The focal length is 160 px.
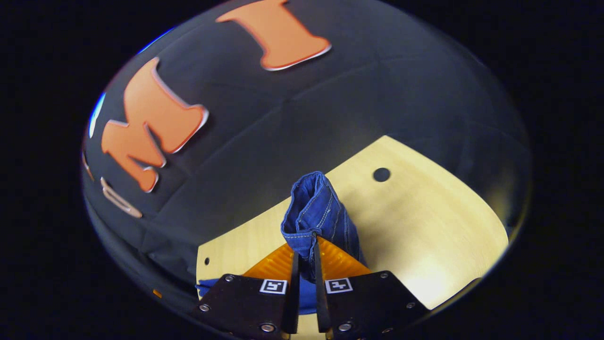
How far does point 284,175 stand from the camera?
1.396 feet

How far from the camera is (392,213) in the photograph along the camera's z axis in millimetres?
280

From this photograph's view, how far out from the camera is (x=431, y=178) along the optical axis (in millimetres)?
271

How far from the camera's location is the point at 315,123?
1.122 feet

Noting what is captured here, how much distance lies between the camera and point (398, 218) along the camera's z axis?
264mm

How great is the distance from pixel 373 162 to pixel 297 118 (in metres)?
0.265

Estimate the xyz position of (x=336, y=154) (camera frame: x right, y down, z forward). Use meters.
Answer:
(0.098, -0.066, 0.436)

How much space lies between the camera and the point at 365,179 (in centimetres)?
38.8

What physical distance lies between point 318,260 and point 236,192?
14.85 inches

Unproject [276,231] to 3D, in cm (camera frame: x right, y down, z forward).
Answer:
(-8.1, 19.7, 42.0)

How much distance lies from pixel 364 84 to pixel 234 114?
32.1cm

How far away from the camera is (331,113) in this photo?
13.15 inches

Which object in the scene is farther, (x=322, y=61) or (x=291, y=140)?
(x=291, y=140)

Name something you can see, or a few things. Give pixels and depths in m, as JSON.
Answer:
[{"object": "jeans", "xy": [314, 210], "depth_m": 0.145}]

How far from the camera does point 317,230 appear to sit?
13.4cm

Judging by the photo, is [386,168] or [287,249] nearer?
[287,249]

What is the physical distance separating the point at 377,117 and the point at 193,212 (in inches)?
27.20

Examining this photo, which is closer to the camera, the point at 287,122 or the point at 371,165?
the point at 287,122
